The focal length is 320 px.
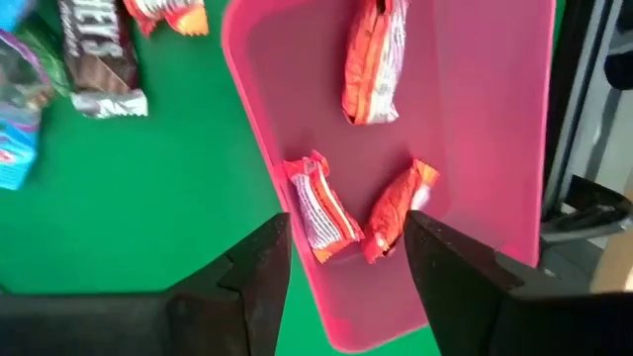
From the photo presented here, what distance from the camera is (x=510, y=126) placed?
162mm

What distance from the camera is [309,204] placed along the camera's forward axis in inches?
6.90

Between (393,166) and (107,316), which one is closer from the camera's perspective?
(107,316)

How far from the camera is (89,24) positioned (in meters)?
0.135

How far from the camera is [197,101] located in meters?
0.170

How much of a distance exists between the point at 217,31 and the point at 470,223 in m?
0.196

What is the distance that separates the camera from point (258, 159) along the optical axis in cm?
19.1

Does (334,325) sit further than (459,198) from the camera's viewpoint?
No

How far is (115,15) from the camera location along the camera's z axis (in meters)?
0.138

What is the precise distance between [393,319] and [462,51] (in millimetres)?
157

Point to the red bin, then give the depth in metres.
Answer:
(485, 118), 0.180 metres

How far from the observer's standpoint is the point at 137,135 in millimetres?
170

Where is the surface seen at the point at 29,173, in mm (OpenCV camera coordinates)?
(-149, -2, 165)

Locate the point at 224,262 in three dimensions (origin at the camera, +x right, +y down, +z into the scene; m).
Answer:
(-0.020, 0.018, 0.070)

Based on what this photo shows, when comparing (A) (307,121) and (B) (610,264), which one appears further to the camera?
(B) (610,264)

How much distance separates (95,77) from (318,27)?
109 mm

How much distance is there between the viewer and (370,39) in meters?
0.153

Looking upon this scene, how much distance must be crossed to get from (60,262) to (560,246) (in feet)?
1.186
